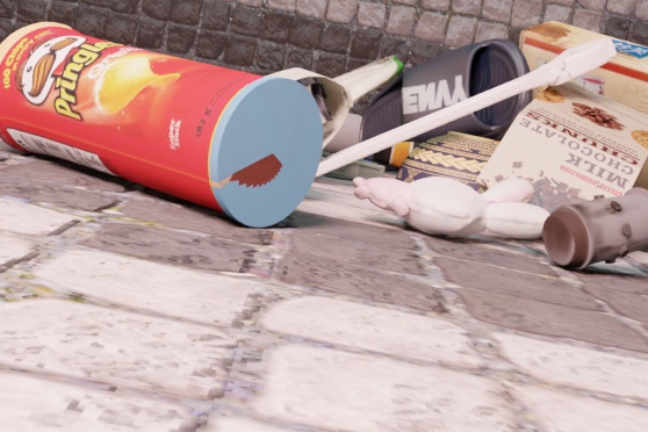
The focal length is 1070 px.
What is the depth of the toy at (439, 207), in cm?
68.6
